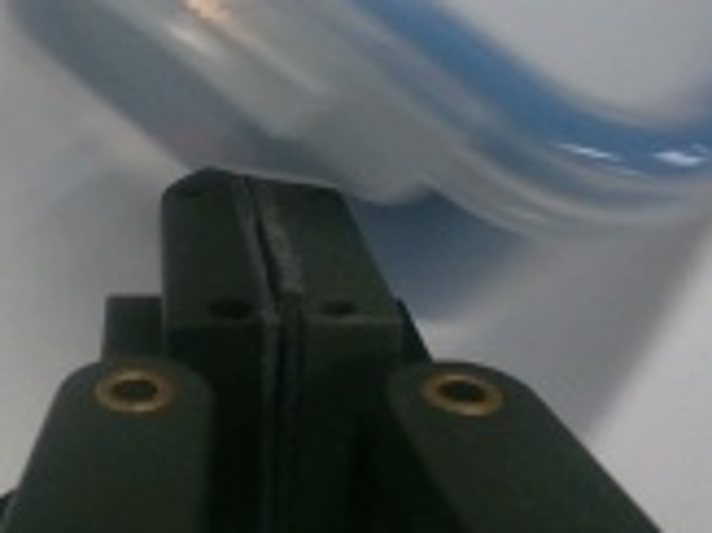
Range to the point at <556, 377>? 12.9 centimetres
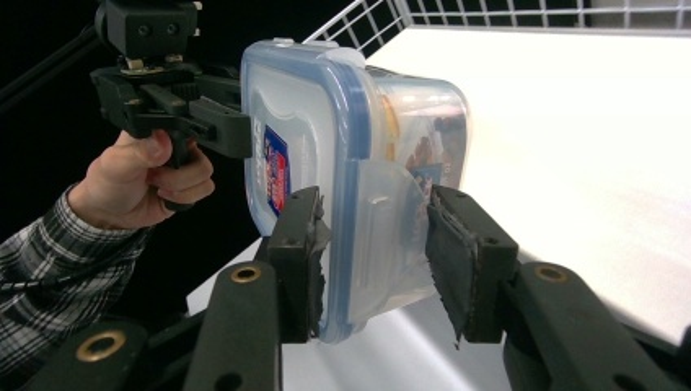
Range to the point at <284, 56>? 14.2 centimetres
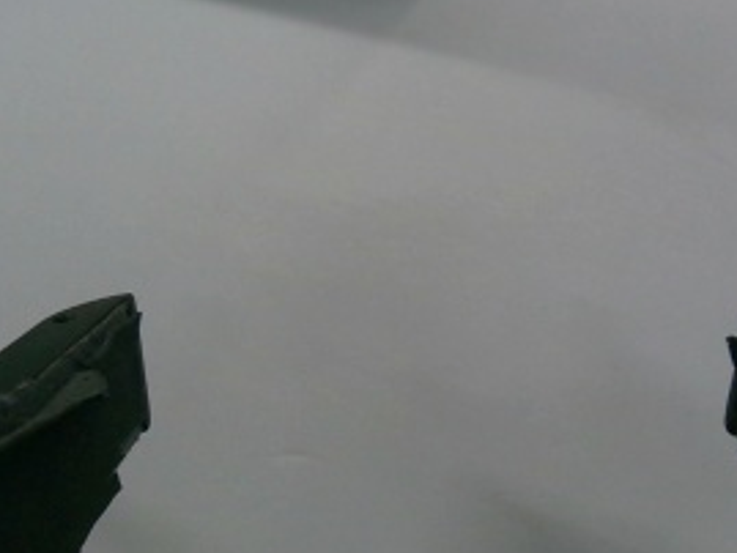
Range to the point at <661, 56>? 22.8 centimetres
